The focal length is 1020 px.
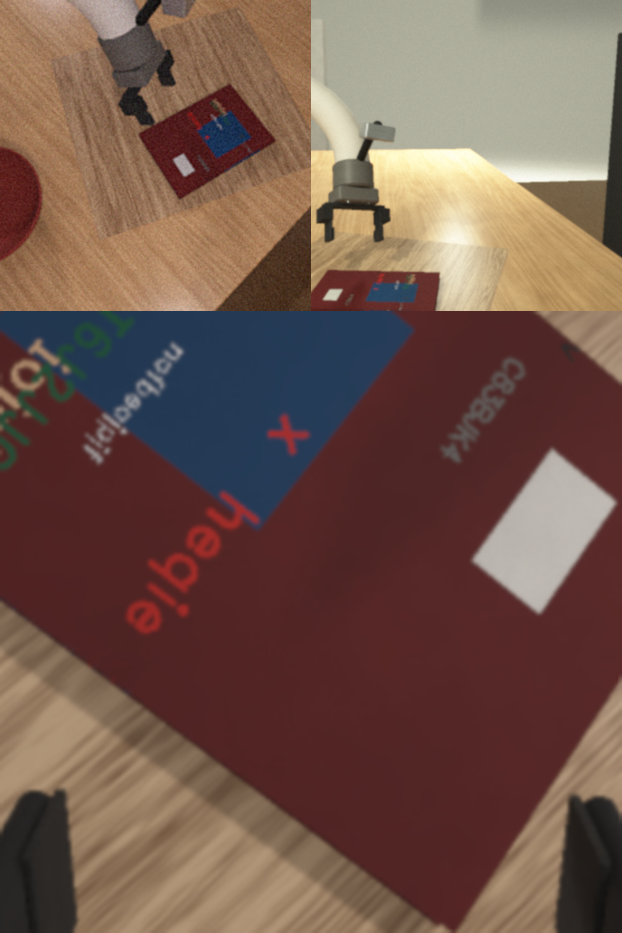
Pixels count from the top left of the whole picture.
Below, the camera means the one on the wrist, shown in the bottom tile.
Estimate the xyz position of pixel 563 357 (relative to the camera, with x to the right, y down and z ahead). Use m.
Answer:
(0.056, -0.059, 0.229)

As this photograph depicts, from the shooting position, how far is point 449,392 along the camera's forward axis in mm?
223

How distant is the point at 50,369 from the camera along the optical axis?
0.21 metres

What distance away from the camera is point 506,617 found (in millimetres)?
218

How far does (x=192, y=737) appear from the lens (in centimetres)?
20.2

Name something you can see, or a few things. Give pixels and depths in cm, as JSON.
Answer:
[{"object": "book", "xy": [258, 472], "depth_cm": 21.2}]

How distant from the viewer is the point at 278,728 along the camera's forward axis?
205 mm

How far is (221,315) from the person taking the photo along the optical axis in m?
0.21

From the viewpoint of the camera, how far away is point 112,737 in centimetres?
21.0

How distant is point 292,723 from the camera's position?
206 mm
